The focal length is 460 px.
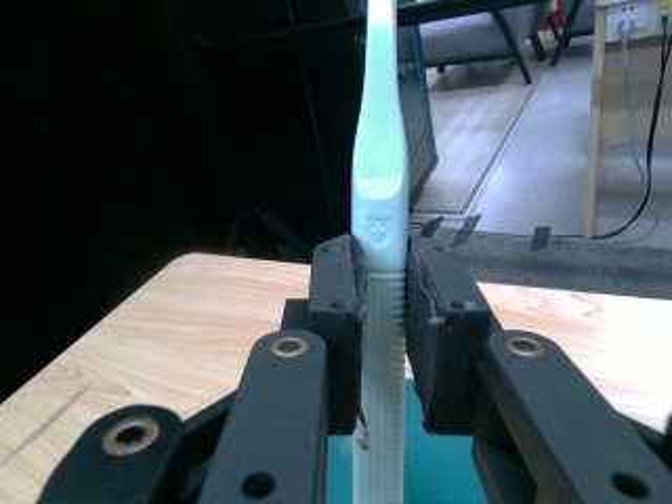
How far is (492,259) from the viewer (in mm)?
1500

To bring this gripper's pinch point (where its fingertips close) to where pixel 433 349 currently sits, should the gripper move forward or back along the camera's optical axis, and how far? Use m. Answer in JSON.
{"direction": "back", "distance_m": 0.034}

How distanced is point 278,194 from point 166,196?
346 mm

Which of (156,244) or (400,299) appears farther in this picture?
(156,244)

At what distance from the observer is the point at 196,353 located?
0.407 m

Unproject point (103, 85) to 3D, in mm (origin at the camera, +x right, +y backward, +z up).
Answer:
(-546, -1079, 394)

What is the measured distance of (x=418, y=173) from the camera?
77.49 inches

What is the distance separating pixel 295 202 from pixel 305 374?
144.8cm

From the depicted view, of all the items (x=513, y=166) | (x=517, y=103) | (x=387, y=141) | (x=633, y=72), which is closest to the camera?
(x=387, y=141)

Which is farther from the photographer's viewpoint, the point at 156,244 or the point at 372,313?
the point at 156,244

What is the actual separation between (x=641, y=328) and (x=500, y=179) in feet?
5.720

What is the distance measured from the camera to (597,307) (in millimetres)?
335

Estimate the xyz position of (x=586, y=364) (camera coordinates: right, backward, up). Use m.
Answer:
(0.165, -0.296, -0.074)

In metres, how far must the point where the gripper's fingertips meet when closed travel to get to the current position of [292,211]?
1.416

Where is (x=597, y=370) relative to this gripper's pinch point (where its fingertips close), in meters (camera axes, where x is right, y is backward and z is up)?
(0.158, -0.178, -0.070)

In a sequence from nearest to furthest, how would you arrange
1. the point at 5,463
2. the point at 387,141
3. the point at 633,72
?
the point at 387,141 < the point at 5,463 < the point at 633,72

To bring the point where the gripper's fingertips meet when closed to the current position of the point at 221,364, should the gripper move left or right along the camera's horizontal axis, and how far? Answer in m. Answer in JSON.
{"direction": "left", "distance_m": 0.107}

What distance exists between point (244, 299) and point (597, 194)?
4.354 feet

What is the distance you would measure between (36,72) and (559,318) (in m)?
1.070

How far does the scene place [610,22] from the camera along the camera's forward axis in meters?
1.082

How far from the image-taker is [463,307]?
77 mm

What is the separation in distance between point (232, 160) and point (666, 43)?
112.1 centimetres

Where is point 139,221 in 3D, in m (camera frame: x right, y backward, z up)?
(-0.522, -1.222, 0.081)

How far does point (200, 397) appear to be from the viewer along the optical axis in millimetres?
361

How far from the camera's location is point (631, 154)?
6.007ft

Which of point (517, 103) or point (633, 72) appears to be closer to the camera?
point (633, 72)

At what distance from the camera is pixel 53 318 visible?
3.354ft
